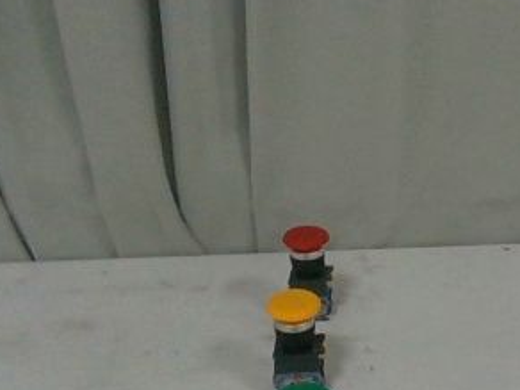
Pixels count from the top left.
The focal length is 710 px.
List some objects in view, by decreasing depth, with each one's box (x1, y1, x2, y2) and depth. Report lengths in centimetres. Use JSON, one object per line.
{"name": "red push button", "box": [283, 224, 329, 255], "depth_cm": 58.2}
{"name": "yellow push button", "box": [267, 288, 322, 326], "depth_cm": 48.8}

